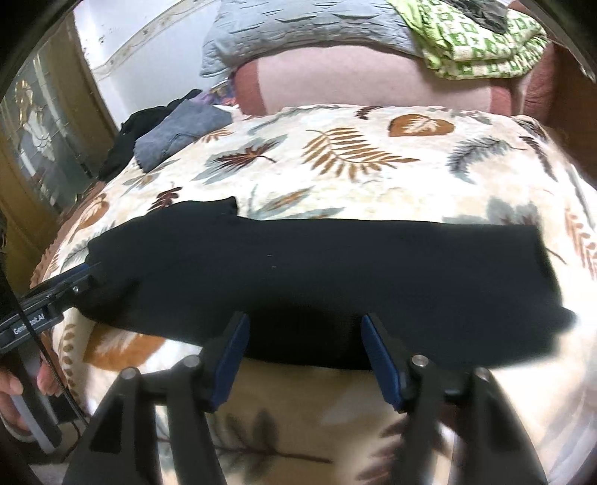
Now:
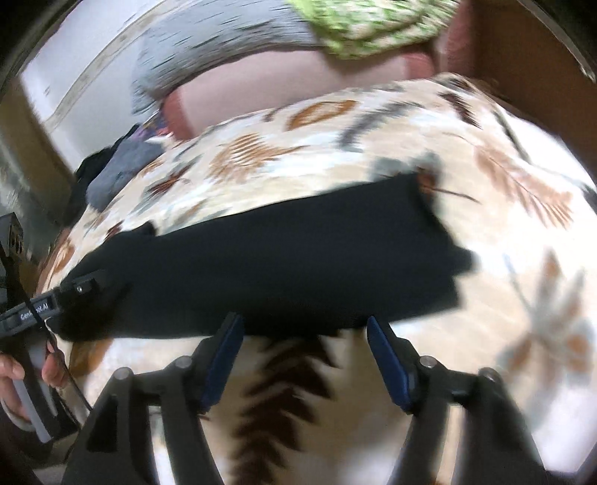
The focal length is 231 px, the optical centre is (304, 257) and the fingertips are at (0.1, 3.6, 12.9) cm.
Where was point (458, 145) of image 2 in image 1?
[551, 202]
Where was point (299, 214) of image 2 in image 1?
[437, 239]
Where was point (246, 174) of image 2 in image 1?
[355, 172]
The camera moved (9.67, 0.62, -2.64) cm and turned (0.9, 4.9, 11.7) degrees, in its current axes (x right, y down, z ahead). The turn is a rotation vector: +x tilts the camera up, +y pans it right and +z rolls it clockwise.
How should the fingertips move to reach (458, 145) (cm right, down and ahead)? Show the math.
Match in image 1: (551, 202)
Lens distortion: too large to triangulate
Depth ≈ 20.9 cm
Right of the camera ≈ 18.8 cm
Down from the camera ≈ -13.6 cm
Offset = (right, down, depth) - fingertips = (18.8, -13.6, 20.9) - (0.1, 3.6, 12.9) = (18.7, -17.2, 8.0) cm
Would the fingertips close on that exact spot? no
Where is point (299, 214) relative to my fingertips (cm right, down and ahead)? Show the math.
Match in image 1: (437, 239)
Lens distortion: too large to triangulate
Depth ≈ 18.6 cm
Right of the camera = (x - centre x) × depth / focal length = (299 - 304) × 18.6 / 231 = -0.4 cm
Down from the camera = (y - centre y) × depth / focal length = (214 - 257) × 18.6 / 231 = -3.5 cm
Offset = (right, down, depth) - fingertips = (-0.4, -3.5, 18.6) - (0.1, 3.6, 12.9) = (-0.5, -7.1, 5.7) cm
Would the fingertips close on that exact spot? no
